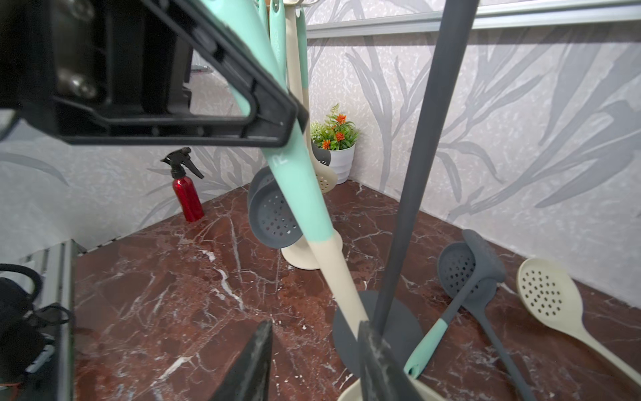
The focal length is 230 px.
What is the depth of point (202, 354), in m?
0.345
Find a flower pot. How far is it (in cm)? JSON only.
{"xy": [341, 156], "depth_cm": 65.8}
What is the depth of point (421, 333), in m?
0.351
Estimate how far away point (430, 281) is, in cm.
43.0
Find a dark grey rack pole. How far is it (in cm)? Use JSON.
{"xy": [459, 20], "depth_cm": 14.2}
